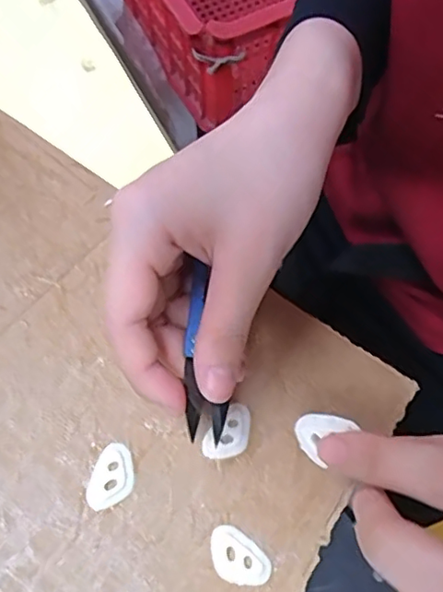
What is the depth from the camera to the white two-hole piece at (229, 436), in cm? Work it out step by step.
Opposite edges: (248, 408), (204, 456)
Real size across the line of sight ~ 2.7 cm
Apparent size = sqrt((248 - 204)**2 + (456 - 408)**2) = 65 px
Focal length ~ 580 px
Distance = focal length * real size / apparent size = 580 * 2.7 / 65 = 24.1 cm
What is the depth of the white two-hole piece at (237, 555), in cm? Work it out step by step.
Opposite edges: (210, 536), (266, 582)
Real size across the line of sight ~ 2.8 cm
Apparent size = sqrt((266 - 210)**2 + (582 - 536)**2) = 72 px
Distance = focal length * real size / apparent size = 580 * 2.8 / 72 = 22.6 cm
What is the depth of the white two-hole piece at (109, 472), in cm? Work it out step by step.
Opposite edges: (123, 443), (97, 511)
Real size across the line of sight ~ 2.9 cm
Apparent size = sqrt((123 - 97)**2 + (511 - 443)**2) = 73 px
Distance = focal length * real size / apparent size = 580 * 2.9 / 73 = 23.0 cm
